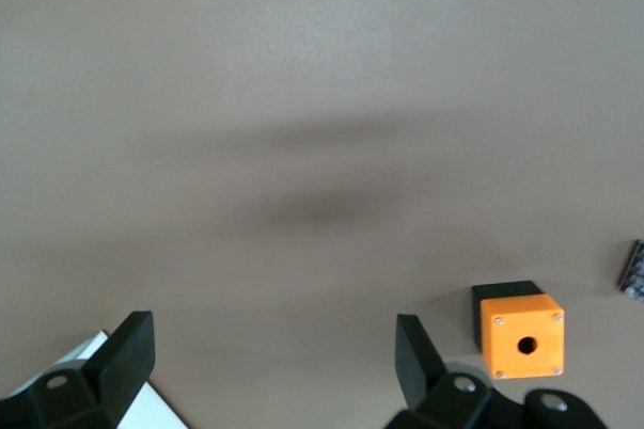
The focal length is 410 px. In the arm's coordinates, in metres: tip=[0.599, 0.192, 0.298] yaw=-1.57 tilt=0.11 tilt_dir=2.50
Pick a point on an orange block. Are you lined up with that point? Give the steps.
Orange block: at (522, 327)
Spot straight below the gripper: (311, 173)
Error right in the image ~ 0.219 m
Error up in the image ~ -0.150 m
Image right, in the arm's axes = (cos(yaw), sin(yaw)) = (cos(-1.57), sin(-1.57)) = (0.001, -1.000)
Image up, in the arm's axes = (-sin(yaw), cos(yaw)) = (1.000, 0.001)
Move = error right * image right + error up * image up = 0.219 * (0.001, -1.000) + (-0.150) * (1.000, 0.001) = (-0.150, -0.219) m
Goal = tip + move = (0.599, 0.192) + (-0.150, -0.219) = (0.449, -0.027) m
Distance to move = sqrt((-0.150)**2 + (-0.219)**2) = 0.265 m
Lined up (within 0.02 m)? 0.265 >= 0.02, so no
